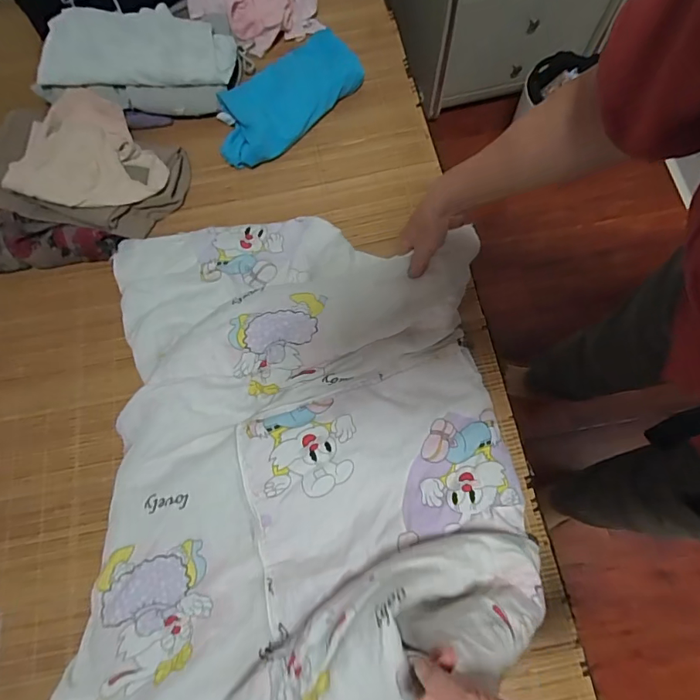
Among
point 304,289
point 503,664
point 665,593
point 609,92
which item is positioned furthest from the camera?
point 665,593

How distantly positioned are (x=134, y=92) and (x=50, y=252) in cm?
33.7

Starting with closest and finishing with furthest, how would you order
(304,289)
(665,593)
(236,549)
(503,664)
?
(503,664) < (236,549) < (304,289) < (665,593)

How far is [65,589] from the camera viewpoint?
2.170ft

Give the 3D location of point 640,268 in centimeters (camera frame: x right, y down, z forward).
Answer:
(75.5, -21.3, 116.3)

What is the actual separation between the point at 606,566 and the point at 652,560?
0.095 metres

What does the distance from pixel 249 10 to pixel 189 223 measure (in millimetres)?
571

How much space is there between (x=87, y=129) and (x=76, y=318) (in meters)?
0.344

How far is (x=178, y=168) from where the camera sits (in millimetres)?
819

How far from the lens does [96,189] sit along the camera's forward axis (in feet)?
2.537

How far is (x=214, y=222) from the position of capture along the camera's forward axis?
32.98 inches

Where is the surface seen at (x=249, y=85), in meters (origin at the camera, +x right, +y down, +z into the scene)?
(-0.191, -0.502, 0.839)

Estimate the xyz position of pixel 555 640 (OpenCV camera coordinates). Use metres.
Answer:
(0.266, 0.374, 0.612)

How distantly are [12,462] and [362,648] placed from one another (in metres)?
0.580

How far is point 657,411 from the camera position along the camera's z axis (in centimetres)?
100.3

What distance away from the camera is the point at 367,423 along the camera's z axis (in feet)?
2.171

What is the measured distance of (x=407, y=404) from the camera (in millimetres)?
671

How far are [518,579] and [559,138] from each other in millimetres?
483

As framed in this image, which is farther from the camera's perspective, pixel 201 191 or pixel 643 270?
pixel 643 270

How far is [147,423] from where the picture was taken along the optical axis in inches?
24.96

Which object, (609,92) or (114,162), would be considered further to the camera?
(114,162)

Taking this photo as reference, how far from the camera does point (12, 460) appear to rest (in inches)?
27.96

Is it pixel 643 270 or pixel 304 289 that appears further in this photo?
pixel 643 270
